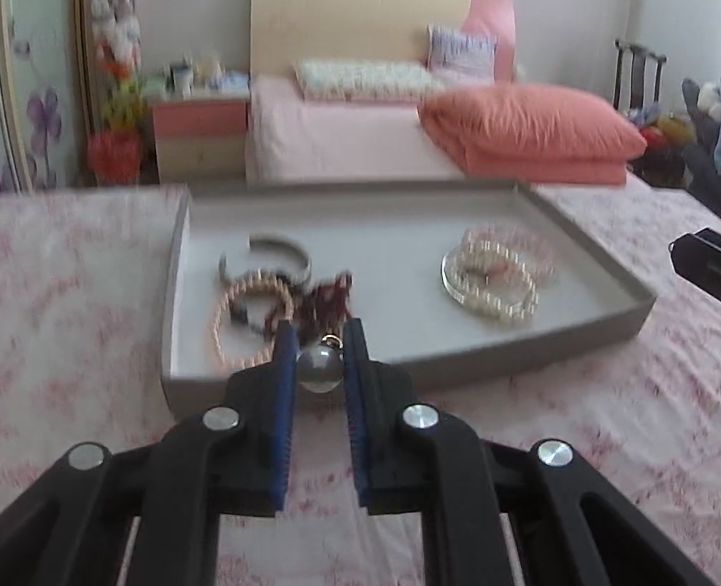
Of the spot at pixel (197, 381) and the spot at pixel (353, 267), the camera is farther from the spot at pixel (353, 267).
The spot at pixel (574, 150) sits 120.8 cm from the camera.
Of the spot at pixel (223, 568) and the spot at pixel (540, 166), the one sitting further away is the spot at pixel (540, 166).
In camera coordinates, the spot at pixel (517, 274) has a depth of 31.1 cm.
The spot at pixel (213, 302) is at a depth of 27.8 cm.
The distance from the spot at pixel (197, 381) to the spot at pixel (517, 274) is 23.1 cm.
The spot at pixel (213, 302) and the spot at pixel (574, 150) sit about 128.1 cm from each other.
